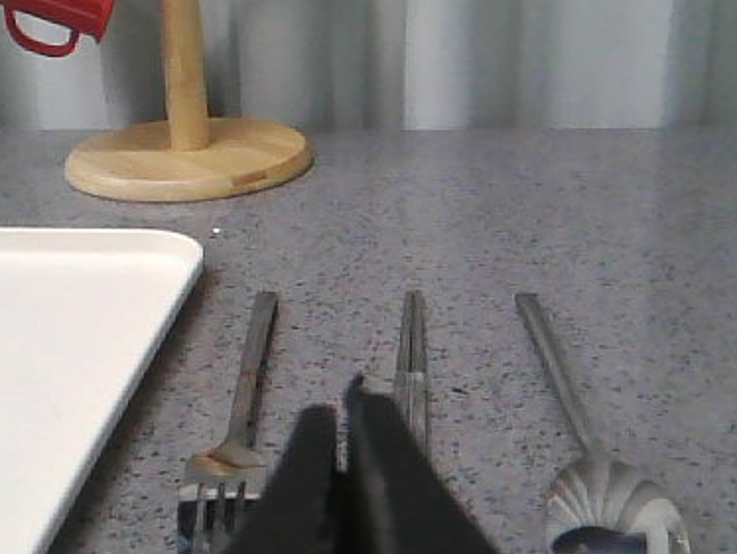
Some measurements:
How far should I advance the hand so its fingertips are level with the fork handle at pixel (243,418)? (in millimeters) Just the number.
180

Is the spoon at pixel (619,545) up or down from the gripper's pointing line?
down

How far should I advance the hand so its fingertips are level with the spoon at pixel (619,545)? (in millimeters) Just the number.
109

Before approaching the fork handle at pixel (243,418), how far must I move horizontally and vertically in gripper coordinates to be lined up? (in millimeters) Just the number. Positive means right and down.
-33, 108

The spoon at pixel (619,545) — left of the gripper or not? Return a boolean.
False

